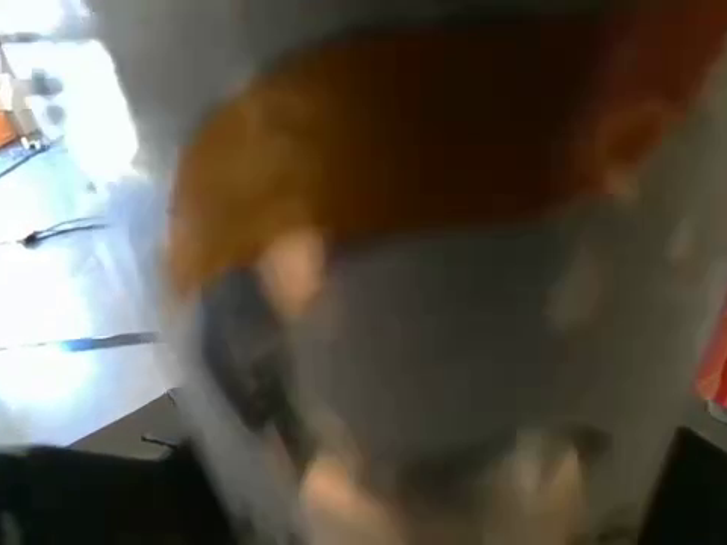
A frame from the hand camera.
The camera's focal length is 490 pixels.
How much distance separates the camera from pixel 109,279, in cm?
It's about 237.3 cm away.
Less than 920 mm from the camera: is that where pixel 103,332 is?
Nope
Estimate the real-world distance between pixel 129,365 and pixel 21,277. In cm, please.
108.4 cm
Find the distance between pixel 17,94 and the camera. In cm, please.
It's roughly 412.0 cm from the lens.
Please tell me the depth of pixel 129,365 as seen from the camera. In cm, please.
The camera is 183.8 cm from pixel 129,365.
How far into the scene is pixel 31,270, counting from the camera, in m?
I'd say 2.530 m.
